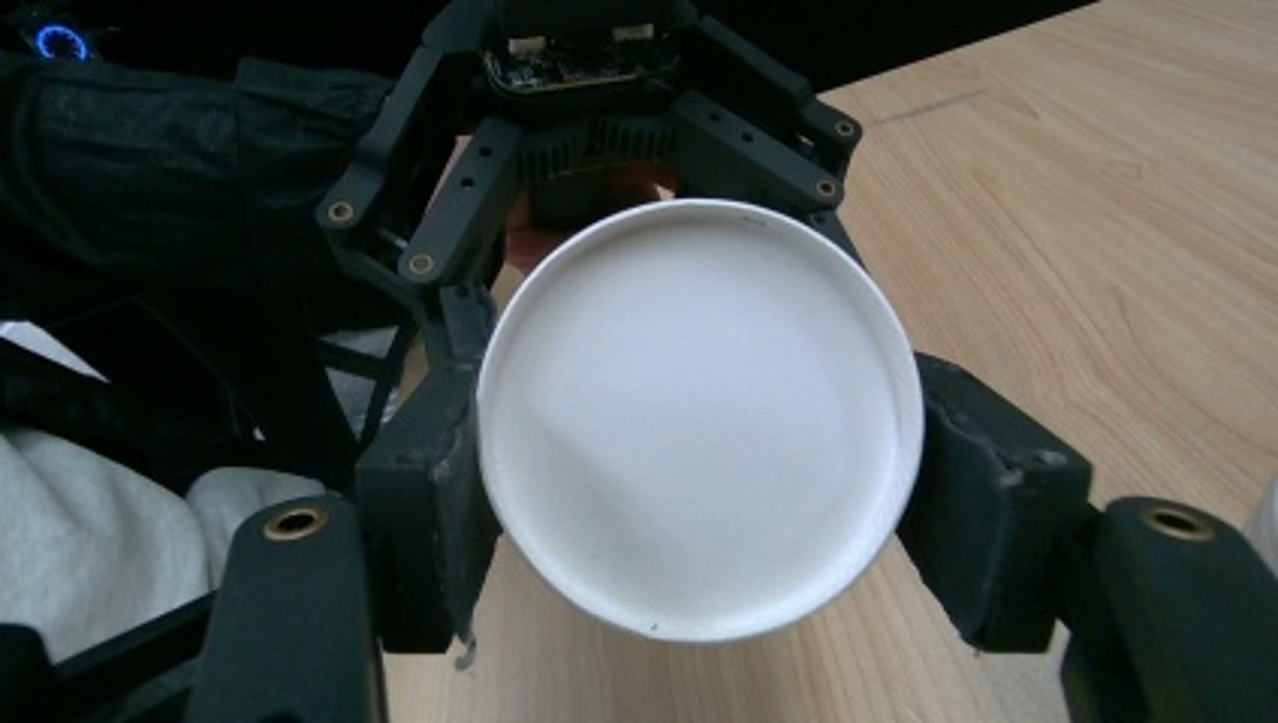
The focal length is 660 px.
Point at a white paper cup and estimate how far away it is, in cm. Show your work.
Pixel: (703, 399)
Opposite edges: (480, 420), (920, 420)
Size in pixels = 920 - 480 = 440 px
Real size ~ 5.4 cm
Depth = focal length * real size / size in pixels = 660 * 5.4 / 440 = 8.1 cm
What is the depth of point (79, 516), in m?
0.288
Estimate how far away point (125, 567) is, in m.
0.284
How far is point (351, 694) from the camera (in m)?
0.048
